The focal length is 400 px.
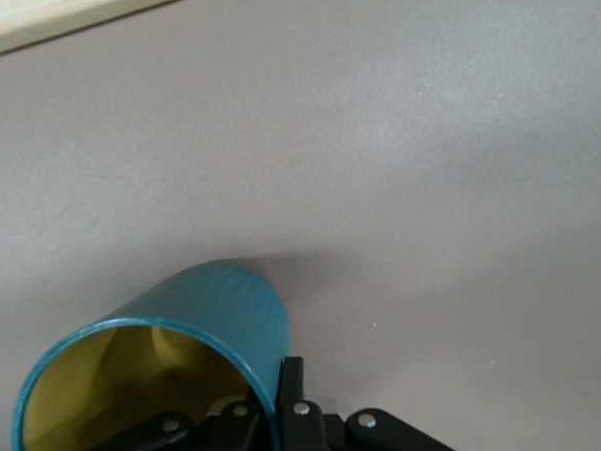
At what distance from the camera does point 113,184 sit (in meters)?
0.20

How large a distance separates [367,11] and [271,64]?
0.175 ft

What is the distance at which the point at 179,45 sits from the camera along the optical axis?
0.645ft

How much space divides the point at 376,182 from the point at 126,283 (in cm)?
14.1

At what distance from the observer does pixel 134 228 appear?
205 mm

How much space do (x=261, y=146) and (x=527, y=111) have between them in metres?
0.14

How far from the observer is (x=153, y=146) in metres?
0.20

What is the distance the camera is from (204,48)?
0.645 feet

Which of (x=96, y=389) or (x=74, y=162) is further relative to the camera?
(x=74, y=162)

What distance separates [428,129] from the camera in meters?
0.20

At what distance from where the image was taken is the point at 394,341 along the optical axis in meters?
0.21

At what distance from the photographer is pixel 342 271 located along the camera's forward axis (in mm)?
206

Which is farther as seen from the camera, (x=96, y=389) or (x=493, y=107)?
(x=493, y=107)

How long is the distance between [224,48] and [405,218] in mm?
124

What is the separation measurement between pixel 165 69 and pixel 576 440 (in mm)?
296

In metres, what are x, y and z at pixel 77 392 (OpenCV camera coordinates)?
(-0.081, 0.061, 0.143)

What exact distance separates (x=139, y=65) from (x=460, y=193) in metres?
0.17

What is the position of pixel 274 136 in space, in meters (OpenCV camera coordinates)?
(-0.013, -0.045, 0.200)

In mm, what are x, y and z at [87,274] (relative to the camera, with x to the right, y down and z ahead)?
(-113, 26, 208)

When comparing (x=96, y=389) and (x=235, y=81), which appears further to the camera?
(x=235, y=81)

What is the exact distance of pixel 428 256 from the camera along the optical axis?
0.20 metres
